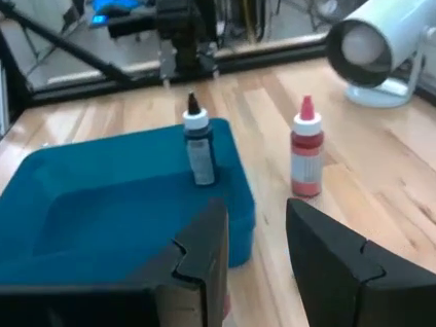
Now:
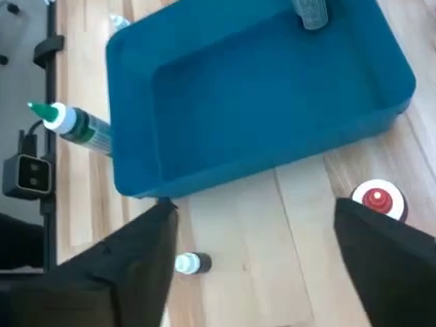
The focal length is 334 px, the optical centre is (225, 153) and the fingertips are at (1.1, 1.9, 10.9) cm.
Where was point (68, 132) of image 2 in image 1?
out of view
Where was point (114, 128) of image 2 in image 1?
out of view
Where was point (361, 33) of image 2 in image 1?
[235, 191]
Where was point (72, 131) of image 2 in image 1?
out of view
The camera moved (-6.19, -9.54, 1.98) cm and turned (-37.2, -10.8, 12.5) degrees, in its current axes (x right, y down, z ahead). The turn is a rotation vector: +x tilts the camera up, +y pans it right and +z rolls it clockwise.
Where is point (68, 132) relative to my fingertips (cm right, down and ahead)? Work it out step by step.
Same point in image 1: out of view, so can't triangulate
Depth by eye: about 32.0 cm
Right of the camera: about -15.2 cm
Down from the camera: about -2.0 cm
Offset = (right, down, depth) - fingertips = (-15.2, -2.0, 32.0) - (1.1, 1.9, 10.9) = (-16.3, -3.9, 21.1) cm
Is that point where the fingertips would close? no
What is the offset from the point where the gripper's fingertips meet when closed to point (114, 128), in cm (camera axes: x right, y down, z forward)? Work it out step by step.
Same point in image 1: out of view, so can't triangulate
Depth by eye: about 31.9 cm
Right of the camera = (x - centre x) * depth / focal length = (114 - 225) * 31.9 / 334 = -10.6 cm
Down from the camera = (y - centre y) * depth / focal length = (128 - 153) * 31.9 / 334 = -2.4 cm
Offset = (right, down, depth) - fingertips = (-10.6, -2.4, 31.9) - (1.1, 1.9, 10.9) = (-11.7, -4.3, 21.0) cm
Is that point where the fingertips would close? no
